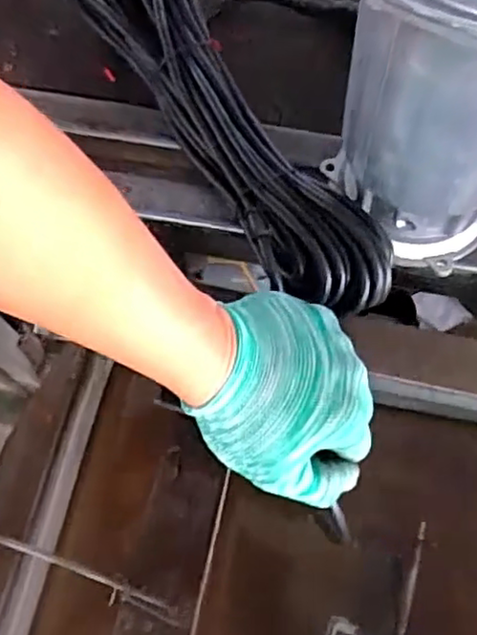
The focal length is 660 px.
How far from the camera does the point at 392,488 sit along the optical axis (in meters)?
0.592

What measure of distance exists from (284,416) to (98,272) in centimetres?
14.2

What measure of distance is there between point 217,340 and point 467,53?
18.7cm

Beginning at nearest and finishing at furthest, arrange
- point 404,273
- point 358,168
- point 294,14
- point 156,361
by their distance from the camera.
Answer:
point 156,361 < point 358,168 < point 404,273 < point 294,14

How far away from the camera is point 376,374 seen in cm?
46.4

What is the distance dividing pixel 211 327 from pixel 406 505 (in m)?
0.336

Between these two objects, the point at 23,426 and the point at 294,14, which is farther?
the point at 294,14

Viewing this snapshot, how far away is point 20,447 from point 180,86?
28.5 centimetres

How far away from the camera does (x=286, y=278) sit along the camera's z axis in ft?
1.479

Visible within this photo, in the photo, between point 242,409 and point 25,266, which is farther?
point 242,409

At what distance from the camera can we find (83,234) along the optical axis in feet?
0.890

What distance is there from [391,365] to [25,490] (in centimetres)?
25.8

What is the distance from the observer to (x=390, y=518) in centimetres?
59.9

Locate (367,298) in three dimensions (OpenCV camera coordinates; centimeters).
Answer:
(8.9, -1.4, 45.0)

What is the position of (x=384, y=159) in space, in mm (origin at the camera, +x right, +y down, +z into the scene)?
(89, -96, 393)

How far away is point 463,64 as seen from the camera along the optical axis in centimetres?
28.6

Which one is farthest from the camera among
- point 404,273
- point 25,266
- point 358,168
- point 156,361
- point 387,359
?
point 404,273

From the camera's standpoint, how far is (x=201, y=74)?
19.42 inches

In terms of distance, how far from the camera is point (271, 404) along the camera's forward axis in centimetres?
36.8

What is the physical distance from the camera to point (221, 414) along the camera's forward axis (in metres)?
0.374

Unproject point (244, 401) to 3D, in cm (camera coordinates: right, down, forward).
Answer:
(0.4, 4.6, 36.8)

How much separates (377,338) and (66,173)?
27.1 centimetres
